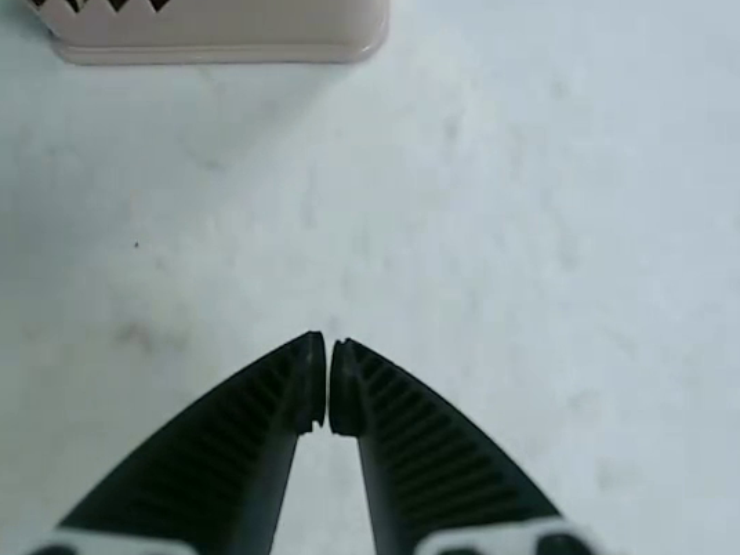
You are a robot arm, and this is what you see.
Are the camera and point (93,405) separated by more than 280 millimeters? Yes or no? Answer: no
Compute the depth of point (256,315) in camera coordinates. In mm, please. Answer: 232
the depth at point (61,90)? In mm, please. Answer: 263
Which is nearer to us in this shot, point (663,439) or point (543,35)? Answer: point (663,439)
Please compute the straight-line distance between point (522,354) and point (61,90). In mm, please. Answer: 217
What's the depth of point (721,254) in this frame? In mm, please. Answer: 230
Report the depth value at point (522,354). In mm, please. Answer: 224
